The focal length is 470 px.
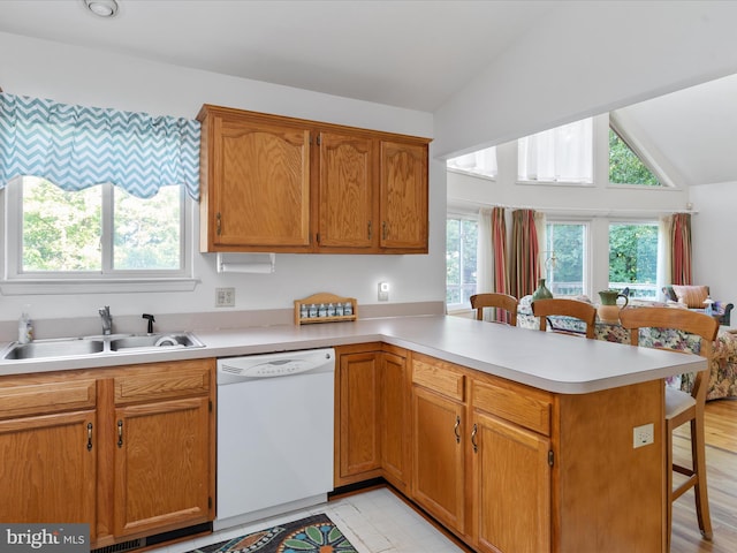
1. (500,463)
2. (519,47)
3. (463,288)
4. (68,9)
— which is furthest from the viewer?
(463,288)

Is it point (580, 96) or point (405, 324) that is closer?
point (580, 96)

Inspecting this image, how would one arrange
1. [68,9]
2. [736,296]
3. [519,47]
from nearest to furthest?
[68,9], [519,47], [736,296]

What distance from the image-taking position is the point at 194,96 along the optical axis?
2.73m

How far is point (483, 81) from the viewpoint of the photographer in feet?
9.99

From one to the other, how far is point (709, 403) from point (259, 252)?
166 inches

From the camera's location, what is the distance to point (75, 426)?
195 centimetres

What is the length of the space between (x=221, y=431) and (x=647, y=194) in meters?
8.43

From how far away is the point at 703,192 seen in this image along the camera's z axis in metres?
8.30

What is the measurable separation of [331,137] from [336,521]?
2.11 metres

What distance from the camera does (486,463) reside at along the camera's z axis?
190 cm

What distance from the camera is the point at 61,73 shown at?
2.42 m

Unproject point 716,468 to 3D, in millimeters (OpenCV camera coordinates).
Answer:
(2180, 1200, 2936)

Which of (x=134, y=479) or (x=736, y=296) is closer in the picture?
(x=134, y=479)

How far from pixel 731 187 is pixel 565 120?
24.4 feet

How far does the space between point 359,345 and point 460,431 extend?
0.77 metres

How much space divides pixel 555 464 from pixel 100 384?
1.82m

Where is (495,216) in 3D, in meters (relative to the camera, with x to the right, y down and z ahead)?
(1.77, -0.84, 6.53)

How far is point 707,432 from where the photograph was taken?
11.6ft

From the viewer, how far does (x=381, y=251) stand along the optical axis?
3.02 meters

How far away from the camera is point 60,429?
1920 millimetres

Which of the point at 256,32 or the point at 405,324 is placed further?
the point at 405,324

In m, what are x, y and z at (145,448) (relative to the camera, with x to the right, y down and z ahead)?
(-0.99, 0.76, 2.08)
